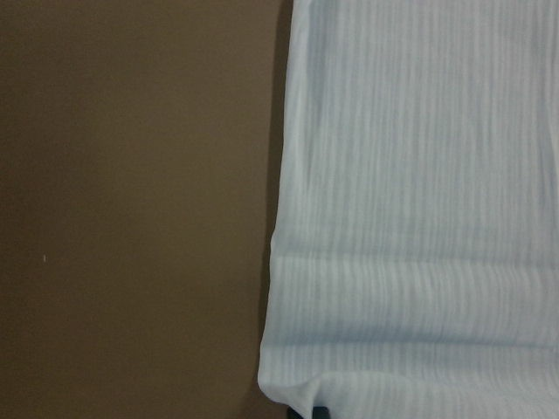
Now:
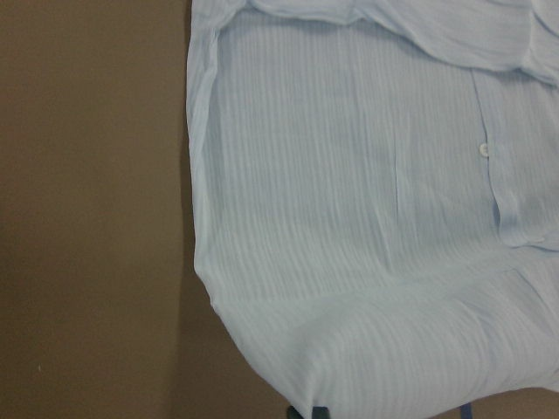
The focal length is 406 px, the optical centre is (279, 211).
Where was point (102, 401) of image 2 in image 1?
[116, 327]
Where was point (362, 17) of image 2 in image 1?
out of view
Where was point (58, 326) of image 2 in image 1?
[76, 211]
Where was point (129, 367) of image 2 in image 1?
[160, 289]
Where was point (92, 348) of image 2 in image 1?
[115, 251]
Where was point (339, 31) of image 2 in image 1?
out of view
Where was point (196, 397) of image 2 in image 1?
[244, 352]
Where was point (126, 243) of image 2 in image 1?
[185, 116]
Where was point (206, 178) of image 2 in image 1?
[311, 48]
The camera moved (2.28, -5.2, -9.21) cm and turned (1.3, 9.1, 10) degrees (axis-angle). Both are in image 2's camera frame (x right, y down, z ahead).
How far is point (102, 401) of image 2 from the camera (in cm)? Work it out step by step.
Same point in image 1: (116, 327)
Lens distortion: small
Without the rotation = (116, 327) rotated by (-1.3, -9.1, -10) degrees = (60, 381)
Parallax in x = 60 − 102 = -42 px
Pixels from centre = 60 − 279 = -219 px
Depth = (focal length × move right − pixels from centre × move ahead) ÷ parallax = (406 × 2.28 − (-219) × (-9.21)) ÷ (-42) = (925.68 − 2016.99) ÷ (-42) = -1091.31 ÷ (-42) = 26.0 cm
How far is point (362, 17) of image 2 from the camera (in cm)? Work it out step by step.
Same point in image 1: out of view, so can't triangulate
Depth ≈ 34.3 cm
